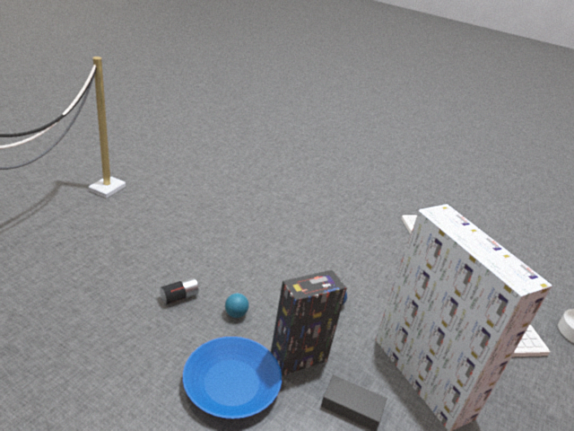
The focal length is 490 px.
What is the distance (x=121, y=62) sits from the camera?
192.1cm

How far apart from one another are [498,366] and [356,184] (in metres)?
0.735

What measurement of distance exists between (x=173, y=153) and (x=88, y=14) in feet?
4.971

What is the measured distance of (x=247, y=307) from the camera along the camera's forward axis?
0.865 m

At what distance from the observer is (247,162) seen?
1.368 meters

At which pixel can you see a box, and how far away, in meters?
(456,313), 0.687 meters

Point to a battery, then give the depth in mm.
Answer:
[178, 290], 874 mm

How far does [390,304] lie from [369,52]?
201.4 cm

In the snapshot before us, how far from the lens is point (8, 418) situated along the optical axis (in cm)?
66.7

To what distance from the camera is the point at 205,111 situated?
1627 mm

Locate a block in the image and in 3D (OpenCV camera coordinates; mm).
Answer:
[354, 402], at (101, 279, 733)

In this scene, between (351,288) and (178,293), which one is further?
(351,288)

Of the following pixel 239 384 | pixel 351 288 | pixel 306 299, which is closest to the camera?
pixel 306 299

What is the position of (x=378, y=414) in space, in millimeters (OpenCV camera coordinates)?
(135, 292, 722)

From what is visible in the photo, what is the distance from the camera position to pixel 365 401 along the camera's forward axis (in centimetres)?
73.7

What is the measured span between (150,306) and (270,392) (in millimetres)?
277

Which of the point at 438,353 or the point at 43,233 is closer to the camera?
the point at 438,353

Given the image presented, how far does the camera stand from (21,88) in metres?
1.586

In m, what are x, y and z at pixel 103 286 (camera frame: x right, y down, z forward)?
(-0.334, 0.130, 0.897)

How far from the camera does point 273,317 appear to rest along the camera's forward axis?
890 mm

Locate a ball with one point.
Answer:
(237, 305)
